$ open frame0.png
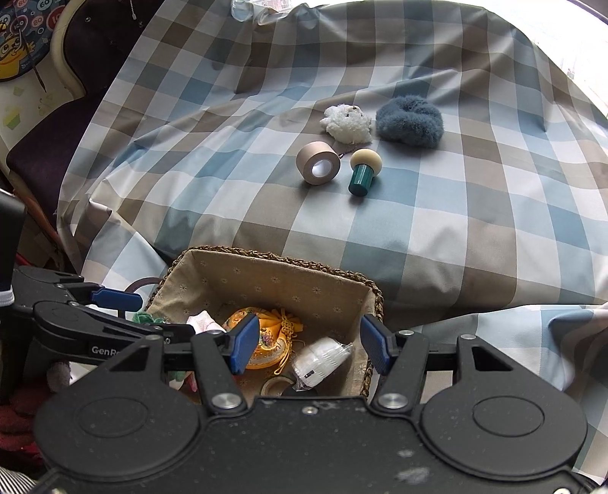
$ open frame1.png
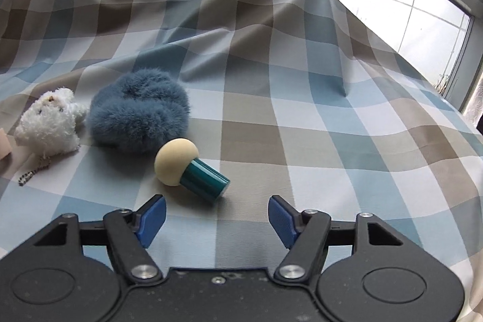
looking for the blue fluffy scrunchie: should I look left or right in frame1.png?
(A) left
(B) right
(A) left
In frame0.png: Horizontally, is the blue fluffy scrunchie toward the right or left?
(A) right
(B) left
(A) right
